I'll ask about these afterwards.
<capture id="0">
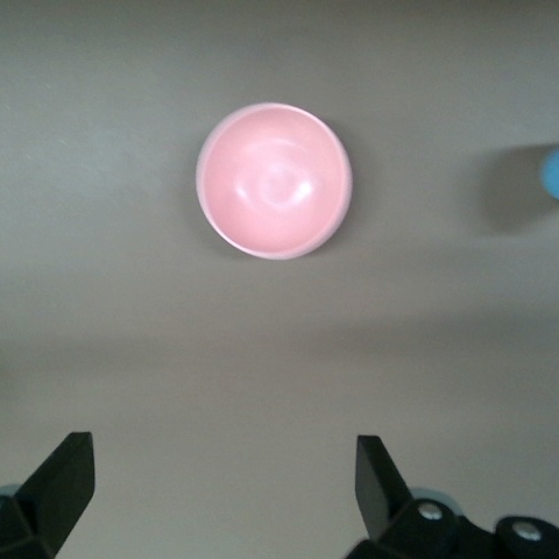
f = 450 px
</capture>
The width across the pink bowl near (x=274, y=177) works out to 141 millimeters.
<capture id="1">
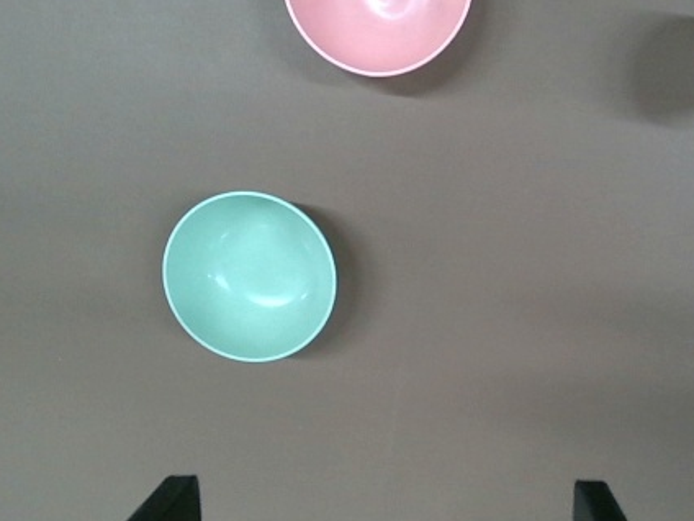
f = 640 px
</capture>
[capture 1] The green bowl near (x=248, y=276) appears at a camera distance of 535 millimeters.
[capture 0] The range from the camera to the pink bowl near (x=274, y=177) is 444 millimeters.
